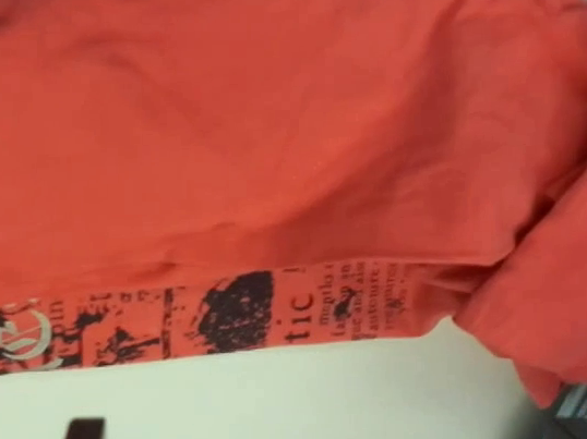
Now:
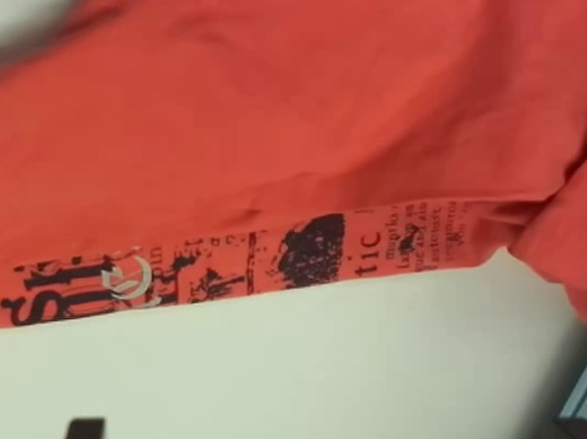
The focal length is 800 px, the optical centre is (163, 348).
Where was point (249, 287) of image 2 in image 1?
[165, 350]
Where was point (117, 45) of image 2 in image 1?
[4, 61]
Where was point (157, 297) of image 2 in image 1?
[58, 359]
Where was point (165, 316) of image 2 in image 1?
[67, 380]
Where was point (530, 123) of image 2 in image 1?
[477, 178]
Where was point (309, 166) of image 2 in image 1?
[231, 215]
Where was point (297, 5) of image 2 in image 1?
[218, 33]
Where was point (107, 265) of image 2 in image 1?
out of view
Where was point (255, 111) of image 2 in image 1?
[170, 150]
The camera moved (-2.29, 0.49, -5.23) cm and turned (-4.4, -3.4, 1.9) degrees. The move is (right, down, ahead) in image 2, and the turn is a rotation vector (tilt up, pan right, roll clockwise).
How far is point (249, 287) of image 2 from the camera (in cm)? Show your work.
Match in image 1: (165, 350)
Lens distortion: small
Without the rotation = (165, 350) rotated by (4.4, 3.4, -1.9) degrees = (212, 288)
Shift in x = 212 - 249 = -37 px
Pixels from centre = 212 - 163 = 49 px
Depth = (focal length * move right - pixels from centre * move ahead) / shift = (800 * (-2.29) - 49 * (-5.23)) / (-37) = (-1832 - (-256.27)) / (-37) = -1575.73 / (-37) = 42.6 cm
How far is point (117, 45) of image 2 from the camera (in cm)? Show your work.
Match in image 1: (4, 61)
Lens distortion: small
Without the rotation = (4, 61) rotated by (4.4, 3.4, -1.9) degrees = (38, -2)
Shift in x = 38 - 117 = -79 px
Pixels from centre = 38 - 163 = -125 px
Depth = (focal length * move right - pixels from centre * move ahead) / shift = (800 * (-2.29) - (-125) * (-5.23)) / (-79) = (-1832 - 653.75) / (-79) = -2485.75 / (-79) = 31.5 cm
